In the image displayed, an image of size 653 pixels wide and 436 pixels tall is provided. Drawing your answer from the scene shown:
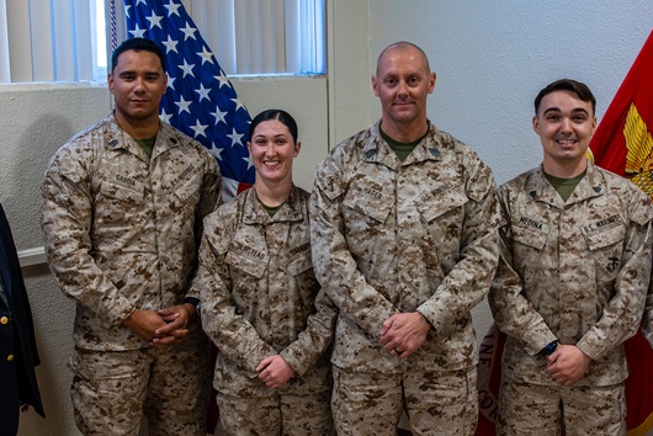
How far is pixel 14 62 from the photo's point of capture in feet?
9.94

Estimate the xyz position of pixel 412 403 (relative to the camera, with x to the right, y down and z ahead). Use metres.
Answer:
(0.25, 0.55, 2.77)

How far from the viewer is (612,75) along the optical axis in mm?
3396

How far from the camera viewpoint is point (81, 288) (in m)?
2.73

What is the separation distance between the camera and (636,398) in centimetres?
320

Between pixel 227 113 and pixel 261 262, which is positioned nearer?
pixel 261 262

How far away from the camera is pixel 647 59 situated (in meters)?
3.10

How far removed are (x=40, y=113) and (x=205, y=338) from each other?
2.88 feet

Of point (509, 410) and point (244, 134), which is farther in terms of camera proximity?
point (244, 134)

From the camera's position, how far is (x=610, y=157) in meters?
3.20

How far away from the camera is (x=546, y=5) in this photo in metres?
3.55

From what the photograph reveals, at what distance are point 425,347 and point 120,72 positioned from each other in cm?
121

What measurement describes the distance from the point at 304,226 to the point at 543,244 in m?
0.72

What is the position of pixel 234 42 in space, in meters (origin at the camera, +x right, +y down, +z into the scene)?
(-0.36, -0.69, 3.72)

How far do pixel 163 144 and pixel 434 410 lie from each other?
1.16 metres

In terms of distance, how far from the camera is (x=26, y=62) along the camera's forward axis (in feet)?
10.0

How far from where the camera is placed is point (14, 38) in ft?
9.92

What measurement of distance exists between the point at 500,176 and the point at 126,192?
163cm

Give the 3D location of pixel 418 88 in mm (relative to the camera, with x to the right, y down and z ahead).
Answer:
(263, -370, 2674)

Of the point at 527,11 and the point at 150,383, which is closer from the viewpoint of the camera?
the point at 150,383

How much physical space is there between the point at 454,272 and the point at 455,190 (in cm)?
25
